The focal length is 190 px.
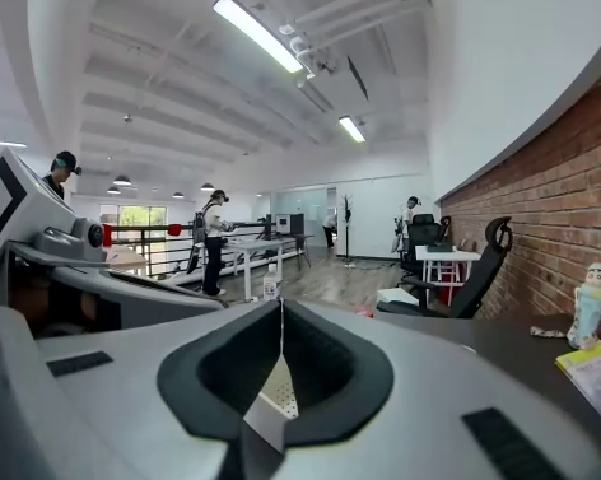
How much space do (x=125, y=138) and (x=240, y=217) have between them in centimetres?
416.2

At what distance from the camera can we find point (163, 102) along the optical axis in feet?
9.390

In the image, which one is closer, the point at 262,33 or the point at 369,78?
the point at 262,33

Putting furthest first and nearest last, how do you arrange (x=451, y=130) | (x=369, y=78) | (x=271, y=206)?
(x=271, y=206) > (x=369, y=78) > (x=451, y=130)

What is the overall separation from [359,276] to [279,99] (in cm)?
386.1

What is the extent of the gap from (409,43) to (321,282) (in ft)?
12.620

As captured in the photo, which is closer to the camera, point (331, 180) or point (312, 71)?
point (312, 71)

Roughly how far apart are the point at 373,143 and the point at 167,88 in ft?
16.543

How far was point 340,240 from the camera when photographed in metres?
5.406

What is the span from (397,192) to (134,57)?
6.036 meters

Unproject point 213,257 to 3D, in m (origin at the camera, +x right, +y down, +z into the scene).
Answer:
(-1.218, 0.278, 2.567)

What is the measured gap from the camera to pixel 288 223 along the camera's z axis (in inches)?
172.36

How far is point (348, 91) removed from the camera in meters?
2.072

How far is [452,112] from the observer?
136.9 cm

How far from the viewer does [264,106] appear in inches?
130.69

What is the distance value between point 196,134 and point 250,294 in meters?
4.467

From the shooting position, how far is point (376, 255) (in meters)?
4.934

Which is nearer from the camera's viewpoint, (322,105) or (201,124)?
(322,105)

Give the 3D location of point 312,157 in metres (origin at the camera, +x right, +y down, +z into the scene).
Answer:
(0.404, -2.518, 5.530)

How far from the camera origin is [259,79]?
2.494m

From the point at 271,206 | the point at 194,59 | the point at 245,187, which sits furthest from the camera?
the point at 245,187

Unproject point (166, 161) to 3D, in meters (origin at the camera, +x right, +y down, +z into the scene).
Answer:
(-4.509, -2.528, 5.175)

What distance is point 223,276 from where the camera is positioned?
145.69 inches
